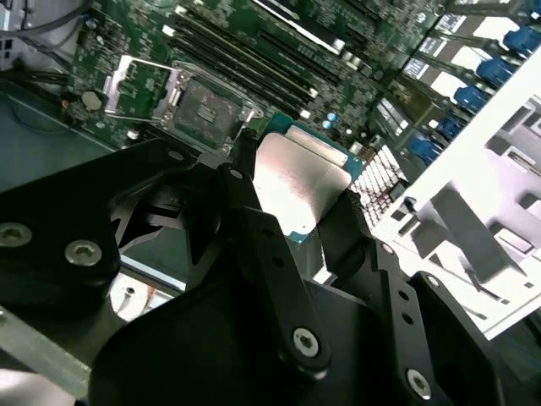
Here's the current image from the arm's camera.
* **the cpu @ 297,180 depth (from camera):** 14.5 centimetres
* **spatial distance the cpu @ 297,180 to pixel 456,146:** 11.6 centimetres
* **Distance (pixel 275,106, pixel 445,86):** 16.9 centimetres
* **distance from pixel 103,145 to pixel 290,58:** 22.7 centimetres
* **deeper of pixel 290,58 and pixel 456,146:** Pixel 290,58
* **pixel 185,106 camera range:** 34.9 centimetres
